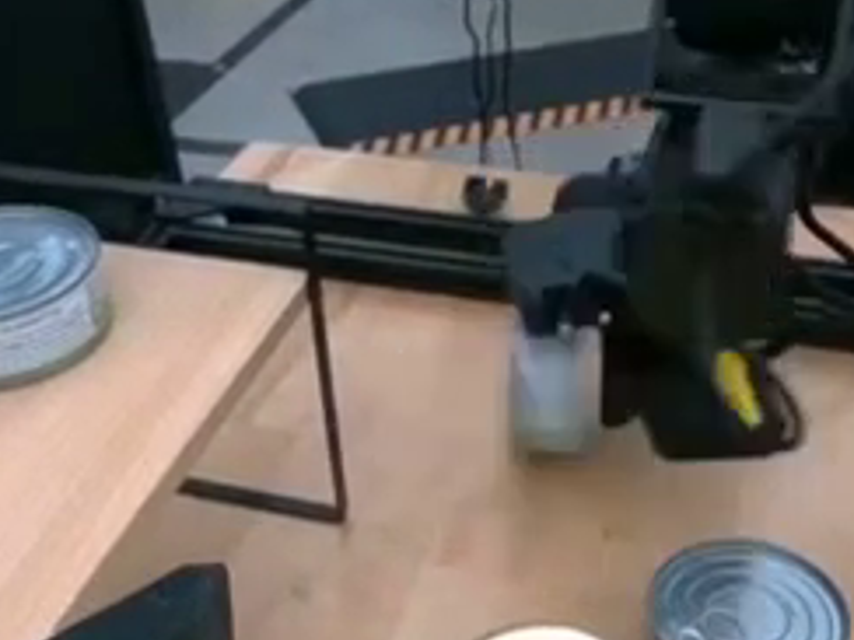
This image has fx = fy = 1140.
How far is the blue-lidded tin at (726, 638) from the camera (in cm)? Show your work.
Physical size ≈ 8.4 cm
Edge pixels: (649, 638), (848, 638)
Size in pixels = 848 - 649 = 199 px
Distance from the camera = focal length * physical size / size in pixels = 1140 * 8.4 / 199 = 48.1 cm
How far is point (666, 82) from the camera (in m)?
0.445
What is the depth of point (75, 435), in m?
0.409
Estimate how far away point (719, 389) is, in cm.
48.8
